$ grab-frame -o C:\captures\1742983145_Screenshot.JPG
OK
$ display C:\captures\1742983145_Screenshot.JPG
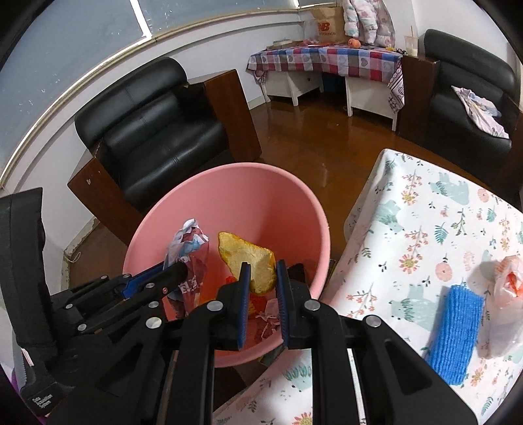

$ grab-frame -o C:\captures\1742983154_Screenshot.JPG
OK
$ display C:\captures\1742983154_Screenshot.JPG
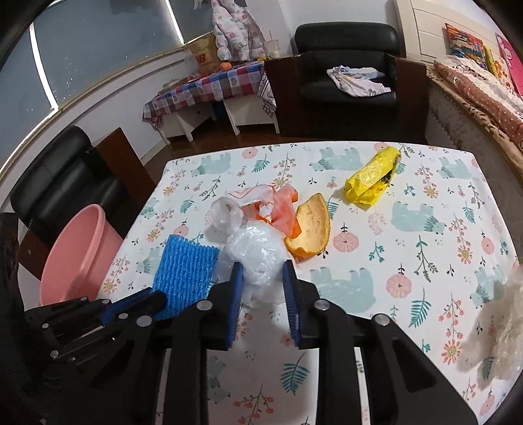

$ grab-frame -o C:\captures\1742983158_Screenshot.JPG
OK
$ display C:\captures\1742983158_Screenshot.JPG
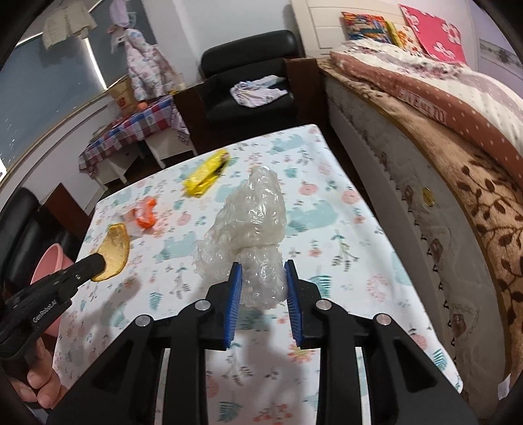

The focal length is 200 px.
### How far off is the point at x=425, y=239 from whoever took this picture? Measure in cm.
around 32.4 cm

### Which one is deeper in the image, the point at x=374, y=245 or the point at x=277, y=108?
the point at x=277, y=108

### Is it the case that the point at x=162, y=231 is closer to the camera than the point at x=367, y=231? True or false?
false

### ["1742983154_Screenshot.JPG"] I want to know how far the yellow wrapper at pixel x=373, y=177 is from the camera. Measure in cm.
around 18.0 cm

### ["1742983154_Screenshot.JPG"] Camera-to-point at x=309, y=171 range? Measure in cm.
around 23.7 cm

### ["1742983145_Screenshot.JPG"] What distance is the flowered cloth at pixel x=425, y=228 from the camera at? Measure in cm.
around 16.4 cm

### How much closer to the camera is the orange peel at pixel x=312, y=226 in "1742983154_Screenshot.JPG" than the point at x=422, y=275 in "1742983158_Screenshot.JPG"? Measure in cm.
16.6 cm

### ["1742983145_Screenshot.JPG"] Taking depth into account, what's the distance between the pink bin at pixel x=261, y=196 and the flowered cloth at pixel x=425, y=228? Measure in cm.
around 20.4 cm

